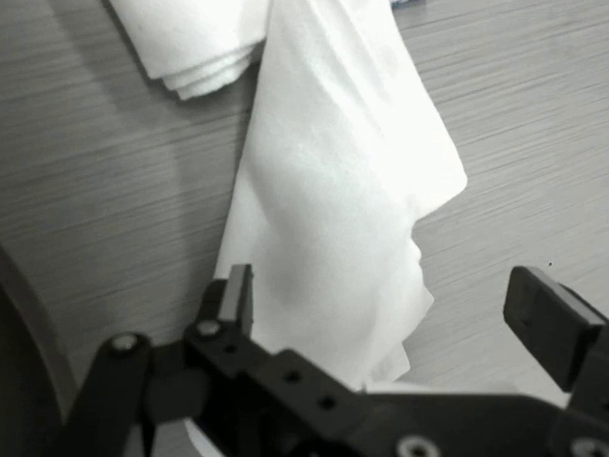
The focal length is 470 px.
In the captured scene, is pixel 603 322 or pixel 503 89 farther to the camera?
pixel 503 89

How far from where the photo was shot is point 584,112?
0.26 m

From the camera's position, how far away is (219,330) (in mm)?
112

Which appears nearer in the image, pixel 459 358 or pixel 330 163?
pixel 330 163

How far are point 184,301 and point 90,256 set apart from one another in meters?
0.05

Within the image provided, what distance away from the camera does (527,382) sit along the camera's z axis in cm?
32.9

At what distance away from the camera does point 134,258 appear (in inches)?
7.83

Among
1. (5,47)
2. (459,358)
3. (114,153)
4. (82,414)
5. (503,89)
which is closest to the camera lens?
(82,414)

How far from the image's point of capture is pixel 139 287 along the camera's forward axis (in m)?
0.20

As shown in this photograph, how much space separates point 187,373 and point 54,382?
2.85 inches

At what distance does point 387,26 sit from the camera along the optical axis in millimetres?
179

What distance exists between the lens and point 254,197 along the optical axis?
0.647 feet

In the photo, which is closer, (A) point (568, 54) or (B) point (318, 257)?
(B) point (318, 257)

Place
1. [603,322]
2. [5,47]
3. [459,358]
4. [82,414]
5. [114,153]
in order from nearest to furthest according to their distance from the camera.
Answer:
[82,414] < [603,322] < [5,47] < [114,153] < [459,358]

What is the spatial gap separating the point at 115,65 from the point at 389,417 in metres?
0.16

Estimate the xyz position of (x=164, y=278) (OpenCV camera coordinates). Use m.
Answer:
(-0.063, 0.022, 0.207)

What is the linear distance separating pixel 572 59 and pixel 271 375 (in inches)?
9.63

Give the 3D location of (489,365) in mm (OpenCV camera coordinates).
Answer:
(121, 90, 308)

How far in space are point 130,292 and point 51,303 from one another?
31 mm

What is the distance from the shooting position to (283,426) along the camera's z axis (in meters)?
0.09

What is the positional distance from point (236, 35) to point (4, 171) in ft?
0.33

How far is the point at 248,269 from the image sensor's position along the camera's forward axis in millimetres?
149

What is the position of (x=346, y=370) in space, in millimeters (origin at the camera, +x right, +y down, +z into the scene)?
(21, 71, 232)
